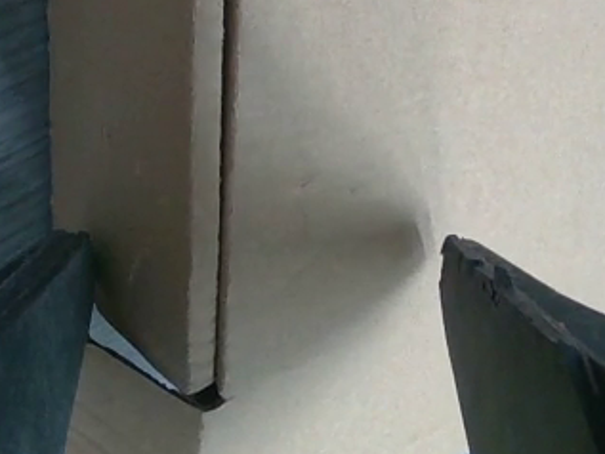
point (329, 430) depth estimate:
16 cm.
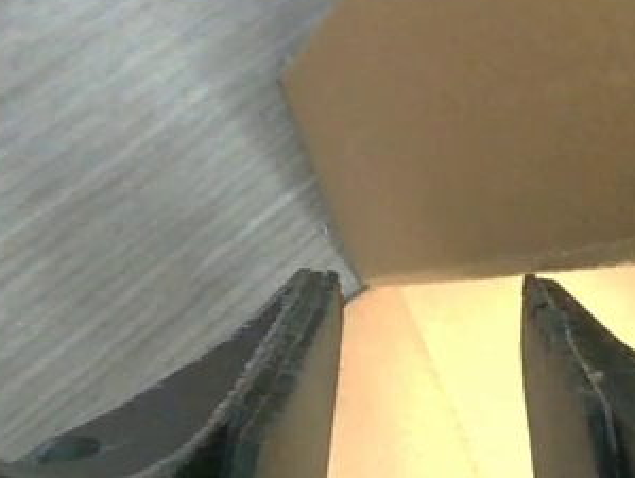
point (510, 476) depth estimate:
23 cm.
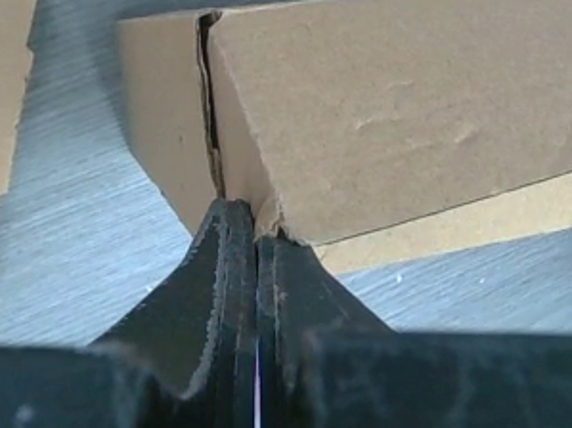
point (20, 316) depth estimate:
34 cm.
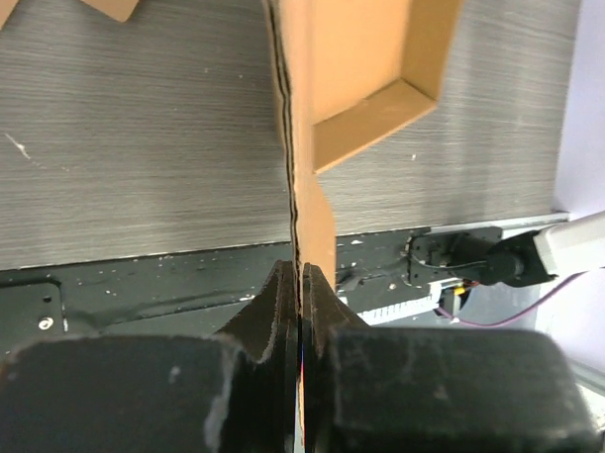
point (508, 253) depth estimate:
46 cm.
